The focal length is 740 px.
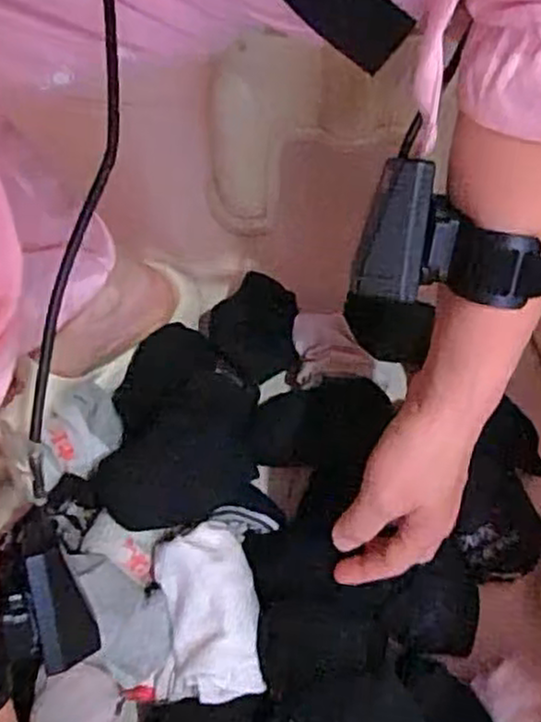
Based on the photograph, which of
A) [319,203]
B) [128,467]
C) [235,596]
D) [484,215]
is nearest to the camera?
[484,215]

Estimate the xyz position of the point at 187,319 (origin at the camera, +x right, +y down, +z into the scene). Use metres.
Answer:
(-0.071, -0.036, 0.646)

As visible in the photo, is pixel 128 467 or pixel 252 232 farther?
pixel 252 232

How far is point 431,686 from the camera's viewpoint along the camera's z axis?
47.5cm

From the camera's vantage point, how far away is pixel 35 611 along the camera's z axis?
36.7 centimetres

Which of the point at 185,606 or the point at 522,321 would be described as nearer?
the point at 522,321

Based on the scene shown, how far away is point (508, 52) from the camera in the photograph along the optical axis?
0.305 m

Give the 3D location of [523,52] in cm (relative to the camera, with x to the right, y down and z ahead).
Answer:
(10.5, -12.7, 29.9)

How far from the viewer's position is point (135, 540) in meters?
0.520

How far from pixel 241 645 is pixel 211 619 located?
25 millimetres

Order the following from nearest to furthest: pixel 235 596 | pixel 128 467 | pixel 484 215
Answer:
pixel 484 215, pixel 235 596, pixel 128 467

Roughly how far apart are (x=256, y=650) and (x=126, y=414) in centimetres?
20.8

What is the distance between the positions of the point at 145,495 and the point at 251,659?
148 mm

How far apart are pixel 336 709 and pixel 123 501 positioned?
0.211 metres

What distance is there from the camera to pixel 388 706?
1.517 ft

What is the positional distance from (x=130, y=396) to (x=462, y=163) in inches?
13.50

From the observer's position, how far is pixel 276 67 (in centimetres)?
56.3

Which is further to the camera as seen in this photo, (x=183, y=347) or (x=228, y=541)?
(x=183, y=347)

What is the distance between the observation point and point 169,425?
594 millimetres

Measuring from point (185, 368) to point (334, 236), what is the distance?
0.187 m

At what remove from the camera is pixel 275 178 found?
659 mm

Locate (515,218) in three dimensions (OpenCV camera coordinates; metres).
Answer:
(0.114, -0.066, 0.336)

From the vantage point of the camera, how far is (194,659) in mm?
481
